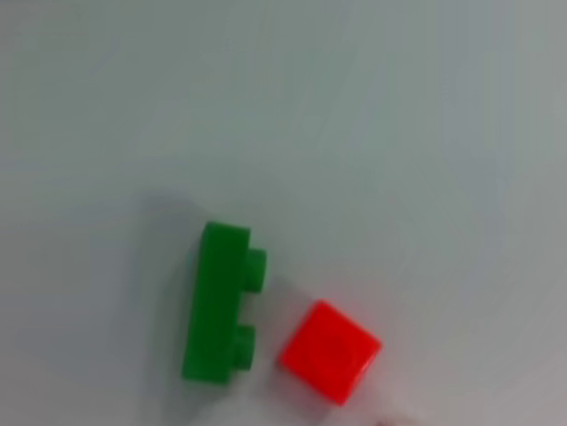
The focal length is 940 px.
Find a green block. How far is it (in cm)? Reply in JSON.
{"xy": [230, 267], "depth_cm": 19.0}
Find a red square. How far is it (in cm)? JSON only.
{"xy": [330, 352], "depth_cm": 19.2}
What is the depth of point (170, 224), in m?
0.205
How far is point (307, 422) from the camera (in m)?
0.197
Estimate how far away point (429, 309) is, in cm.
20.0
